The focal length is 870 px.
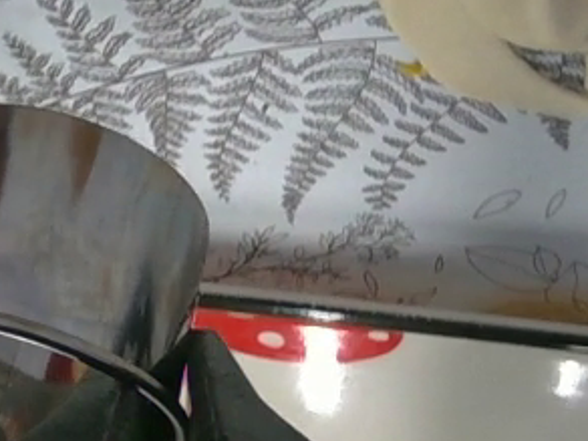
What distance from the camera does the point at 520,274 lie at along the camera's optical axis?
0.238 metres

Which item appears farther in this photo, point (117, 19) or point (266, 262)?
point (266, 262)

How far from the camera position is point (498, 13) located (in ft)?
0.573

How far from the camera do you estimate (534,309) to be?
0.246 metres

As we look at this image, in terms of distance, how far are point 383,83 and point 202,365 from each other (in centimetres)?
9.9

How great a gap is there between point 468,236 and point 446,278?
0.016 meters

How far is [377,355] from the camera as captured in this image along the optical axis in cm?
25.9

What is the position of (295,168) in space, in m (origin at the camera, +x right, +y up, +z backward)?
(-0.001, 0.013, -0.216)

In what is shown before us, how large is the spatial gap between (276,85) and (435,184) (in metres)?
0.047

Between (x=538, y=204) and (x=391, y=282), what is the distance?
45mm

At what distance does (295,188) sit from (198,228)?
87 mm

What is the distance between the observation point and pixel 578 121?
20.3 cm

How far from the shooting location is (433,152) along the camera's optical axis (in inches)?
8.29

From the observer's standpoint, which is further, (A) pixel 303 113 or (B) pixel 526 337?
(B) pixel 526 337

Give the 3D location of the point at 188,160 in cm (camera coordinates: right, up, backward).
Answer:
(-2.7, 1.5, -21.6)

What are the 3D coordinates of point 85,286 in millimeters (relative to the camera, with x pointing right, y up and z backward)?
(-28, -9, -113)

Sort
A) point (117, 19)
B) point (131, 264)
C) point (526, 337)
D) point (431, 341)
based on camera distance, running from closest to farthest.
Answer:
point (131, 264) → point (117, 19) → point (526, 337) → point (431, 341)

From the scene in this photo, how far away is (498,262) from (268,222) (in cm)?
6.0

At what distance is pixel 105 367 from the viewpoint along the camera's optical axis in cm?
11.2

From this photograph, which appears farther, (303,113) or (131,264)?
(303,113)

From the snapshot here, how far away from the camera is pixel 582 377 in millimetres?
261

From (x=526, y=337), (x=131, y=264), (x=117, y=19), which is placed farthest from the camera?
(x=526, y=337)

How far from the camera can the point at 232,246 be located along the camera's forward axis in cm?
23.6
